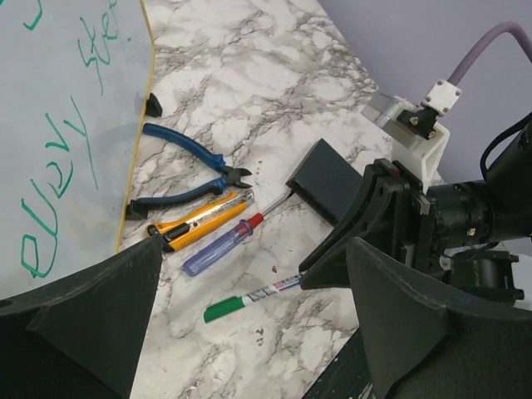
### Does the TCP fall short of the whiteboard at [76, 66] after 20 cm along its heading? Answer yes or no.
No

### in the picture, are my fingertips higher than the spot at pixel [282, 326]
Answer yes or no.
Yes

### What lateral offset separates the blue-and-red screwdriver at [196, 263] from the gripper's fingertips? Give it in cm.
Left: 7.4 cm

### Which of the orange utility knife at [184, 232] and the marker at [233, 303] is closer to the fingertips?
The marker

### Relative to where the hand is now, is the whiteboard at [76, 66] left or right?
Left

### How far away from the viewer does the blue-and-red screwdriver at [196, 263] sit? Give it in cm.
About 36.3 cm

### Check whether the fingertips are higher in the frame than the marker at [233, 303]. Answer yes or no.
Yes

